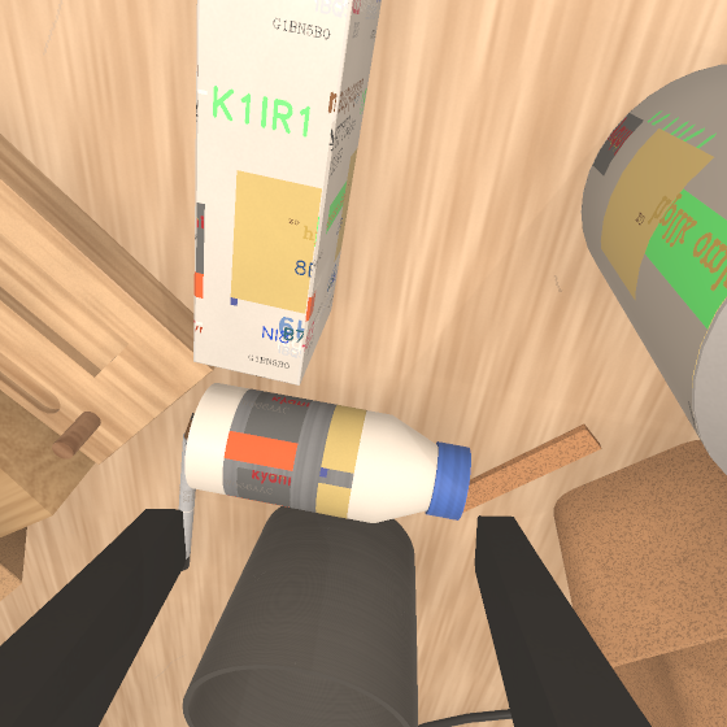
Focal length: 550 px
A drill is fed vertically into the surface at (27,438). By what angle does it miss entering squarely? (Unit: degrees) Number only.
90
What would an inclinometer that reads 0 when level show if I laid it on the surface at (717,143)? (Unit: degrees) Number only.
90
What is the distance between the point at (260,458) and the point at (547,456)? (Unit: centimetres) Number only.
12
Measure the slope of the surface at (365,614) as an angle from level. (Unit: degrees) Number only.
86
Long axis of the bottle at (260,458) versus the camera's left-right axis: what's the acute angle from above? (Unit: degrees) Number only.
7
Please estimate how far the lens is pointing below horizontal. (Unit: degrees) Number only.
57
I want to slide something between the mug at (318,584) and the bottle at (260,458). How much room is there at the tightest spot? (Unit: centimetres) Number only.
2
